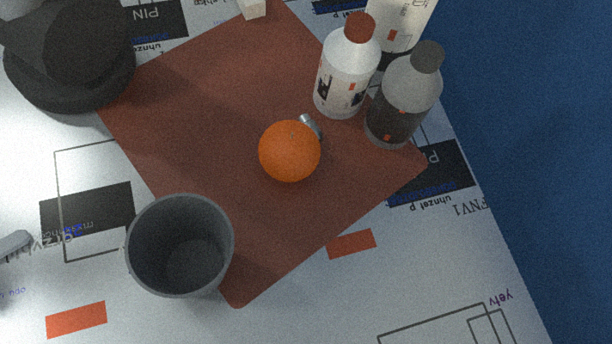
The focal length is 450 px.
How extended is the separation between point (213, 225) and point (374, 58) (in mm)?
238

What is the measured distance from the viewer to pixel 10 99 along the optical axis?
52.6 cm

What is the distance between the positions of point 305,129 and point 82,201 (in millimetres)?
255

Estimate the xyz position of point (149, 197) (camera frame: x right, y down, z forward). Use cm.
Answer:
(-17.3, 2.8, 49.8)

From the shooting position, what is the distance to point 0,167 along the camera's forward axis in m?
0.494

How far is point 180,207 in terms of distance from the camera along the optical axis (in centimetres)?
41.2

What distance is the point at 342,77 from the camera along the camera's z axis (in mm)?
480

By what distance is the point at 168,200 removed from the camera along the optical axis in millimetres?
394

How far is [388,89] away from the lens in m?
0.460

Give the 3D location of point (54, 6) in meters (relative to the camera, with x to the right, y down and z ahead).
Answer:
(-0.229, -0.151, 0.407)

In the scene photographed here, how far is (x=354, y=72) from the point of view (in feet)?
1.543

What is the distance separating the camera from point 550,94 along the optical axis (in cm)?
70.6

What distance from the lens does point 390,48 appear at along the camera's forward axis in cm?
55.3

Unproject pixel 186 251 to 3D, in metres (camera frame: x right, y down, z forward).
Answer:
(-0.127, 0.084, 0.472)
